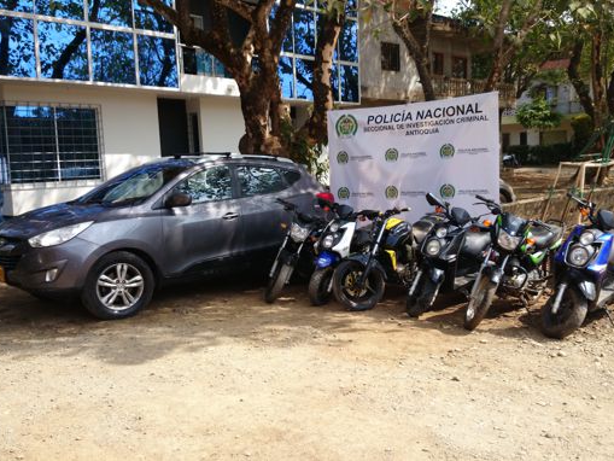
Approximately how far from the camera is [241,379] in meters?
4.82

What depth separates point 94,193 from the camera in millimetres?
7538

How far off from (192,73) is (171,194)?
11945 millimetres

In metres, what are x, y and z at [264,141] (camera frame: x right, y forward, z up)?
(-0.66, 10.20, 1.38)

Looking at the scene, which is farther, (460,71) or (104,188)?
(460,71)

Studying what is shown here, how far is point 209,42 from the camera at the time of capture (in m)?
9.85

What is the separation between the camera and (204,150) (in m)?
19.3

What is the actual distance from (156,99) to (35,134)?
361 cm

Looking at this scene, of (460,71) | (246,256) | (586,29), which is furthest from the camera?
(460,71)

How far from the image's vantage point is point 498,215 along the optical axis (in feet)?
20.6

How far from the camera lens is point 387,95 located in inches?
996

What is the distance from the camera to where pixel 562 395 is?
14.5ft

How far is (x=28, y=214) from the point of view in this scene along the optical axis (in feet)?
22.8

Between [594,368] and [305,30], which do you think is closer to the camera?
[594,368]

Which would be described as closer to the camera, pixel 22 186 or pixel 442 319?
pixel 442 319

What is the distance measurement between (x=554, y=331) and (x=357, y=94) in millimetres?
17862

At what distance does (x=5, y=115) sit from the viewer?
49.8ft

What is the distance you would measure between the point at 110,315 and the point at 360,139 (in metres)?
4.12

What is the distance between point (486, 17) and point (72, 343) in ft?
29.5

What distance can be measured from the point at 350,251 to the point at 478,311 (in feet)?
5.56

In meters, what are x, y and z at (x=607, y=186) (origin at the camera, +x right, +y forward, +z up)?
(6.45, 13.99, 0.95)

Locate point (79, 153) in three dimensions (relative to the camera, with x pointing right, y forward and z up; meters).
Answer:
(-5.71, 16.49, 1.92)

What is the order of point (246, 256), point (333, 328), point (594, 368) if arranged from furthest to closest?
point (246, 256), point (333, 328), point (594, 368)
